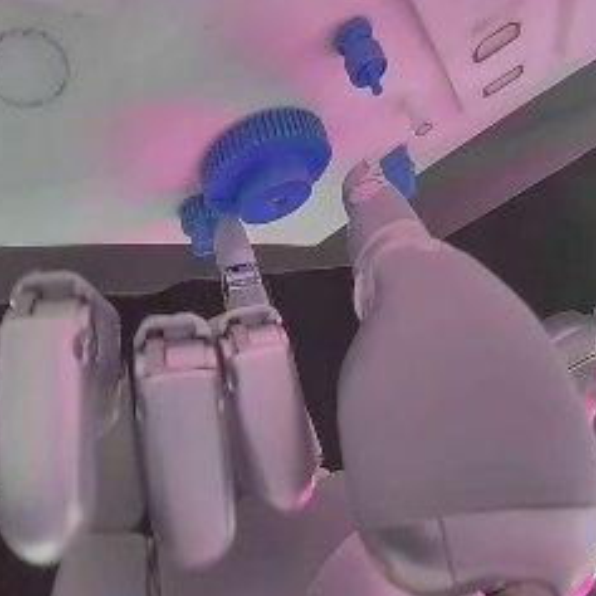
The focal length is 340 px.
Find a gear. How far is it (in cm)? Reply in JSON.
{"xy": [265, 162], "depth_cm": 13.3}
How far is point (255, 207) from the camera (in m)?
0.148
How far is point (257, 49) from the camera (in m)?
0.098
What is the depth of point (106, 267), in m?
0.179
